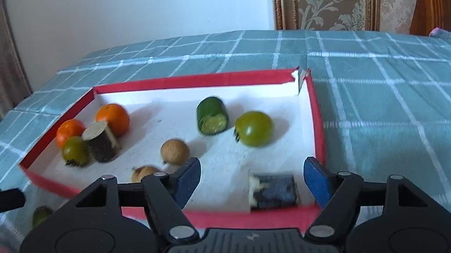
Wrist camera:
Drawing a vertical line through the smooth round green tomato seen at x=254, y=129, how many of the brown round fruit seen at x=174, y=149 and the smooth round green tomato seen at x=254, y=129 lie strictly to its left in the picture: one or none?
One.
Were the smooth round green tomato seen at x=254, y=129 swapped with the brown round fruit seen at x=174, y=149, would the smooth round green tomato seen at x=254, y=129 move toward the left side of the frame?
Yes.
